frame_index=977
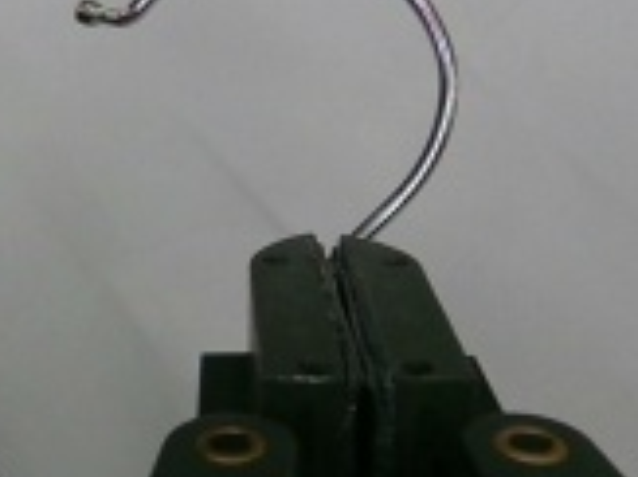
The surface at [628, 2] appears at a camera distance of 8.6 inches.
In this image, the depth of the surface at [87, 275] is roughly 6.7 inches.
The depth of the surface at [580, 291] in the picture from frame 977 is 6.8 inches.
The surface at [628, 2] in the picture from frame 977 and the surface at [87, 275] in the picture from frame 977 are 5.8 inches apart.
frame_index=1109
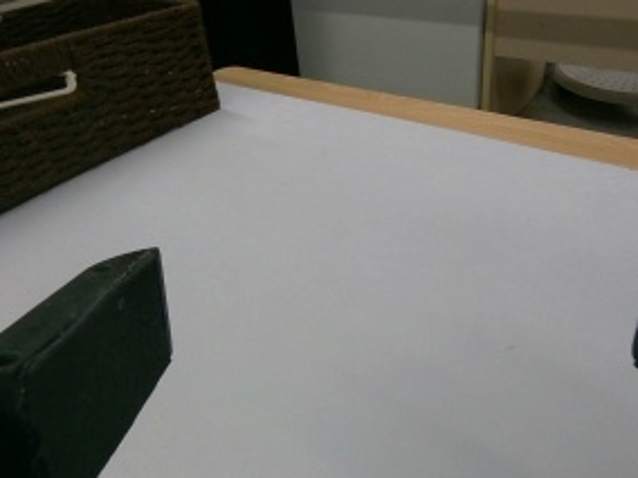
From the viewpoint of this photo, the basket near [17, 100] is 16.9 inches away.
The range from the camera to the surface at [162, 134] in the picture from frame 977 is 7.5 inches.
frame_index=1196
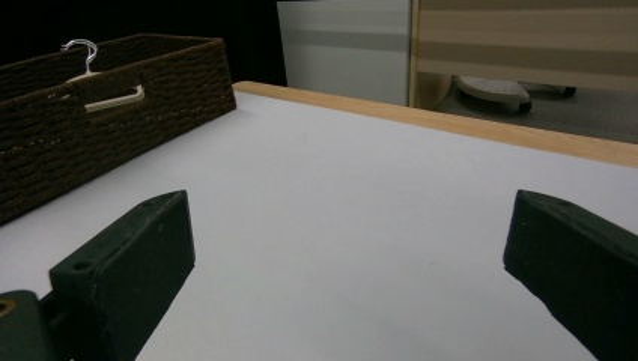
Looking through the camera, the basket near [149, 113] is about 18.2 inches away.
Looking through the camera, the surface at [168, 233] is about 3.1 inches away.
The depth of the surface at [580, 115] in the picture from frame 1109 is 67.4 inches.
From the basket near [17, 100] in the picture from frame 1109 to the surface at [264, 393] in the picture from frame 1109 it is 13.6 inches.
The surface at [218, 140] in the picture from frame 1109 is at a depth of 20.3 inches.
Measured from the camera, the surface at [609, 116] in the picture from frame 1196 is 62.1 inches away.
